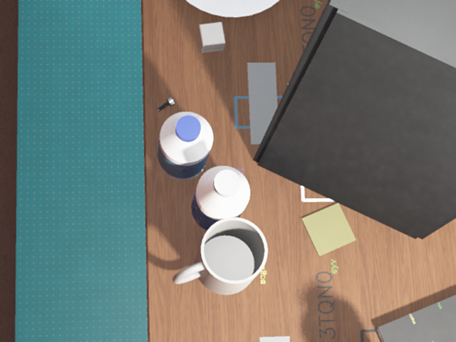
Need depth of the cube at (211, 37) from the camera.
Around 1.37 meters
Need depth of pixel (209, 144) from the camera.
Around 1.26 meters
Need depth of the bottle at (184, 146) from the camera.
Around 1.24 meters
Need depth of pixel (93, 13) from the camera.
Around 2.35 meters
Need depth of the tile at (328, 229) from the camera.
Around 1.35 meters
